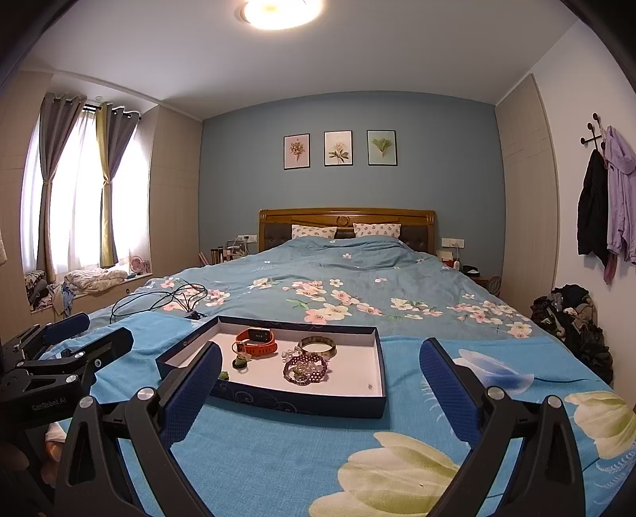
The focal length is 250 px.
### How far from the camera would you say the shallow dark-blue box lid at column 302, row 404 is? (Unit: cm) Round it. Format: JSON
{"estimate_cm": 24}

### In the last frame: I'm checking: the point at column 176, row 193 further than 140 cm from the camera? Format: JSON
{"estimate": true}

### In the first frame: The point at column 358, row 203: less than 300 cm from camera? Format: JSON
{"estimate": true}

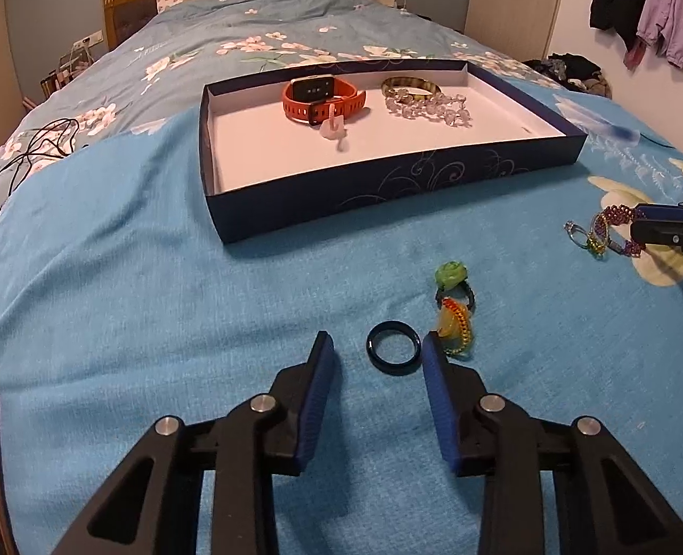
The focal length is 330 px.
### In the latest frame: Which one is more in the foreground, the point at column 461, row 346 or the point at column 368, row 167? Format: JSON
{"estimate": "point at column 461, row 346"}

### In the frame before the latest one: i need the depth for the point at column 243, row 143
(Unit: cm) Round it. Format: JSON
{"estimate_cm": 250}

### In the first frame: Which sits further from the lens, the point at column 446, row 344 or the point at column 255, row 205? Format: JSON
{"estimate": "point at column 255, row 205"}

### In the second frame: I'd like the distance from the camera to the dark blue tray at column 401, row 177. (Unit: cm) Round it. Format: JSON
{"estimate_cm": 18}

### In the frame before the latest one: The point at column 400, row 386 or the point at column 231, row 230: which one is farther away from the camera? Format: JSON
{"estimate": "point at column 231, row 230"}

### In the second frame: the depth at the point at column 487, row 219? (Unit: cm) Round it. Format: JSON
{"estimate_cm": 18}

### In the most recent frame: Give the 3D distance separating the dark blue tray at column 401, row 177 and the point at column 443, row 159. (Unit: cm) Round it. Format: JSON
{"estimate_cm": 3}

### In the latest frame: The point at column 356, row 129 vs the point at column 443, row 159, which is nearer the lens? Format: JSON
{"estimate": "point at column 443, row 159"}

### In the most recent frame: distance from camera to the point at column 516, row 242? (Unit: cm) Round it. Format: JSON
{"estimate_cm": 17}

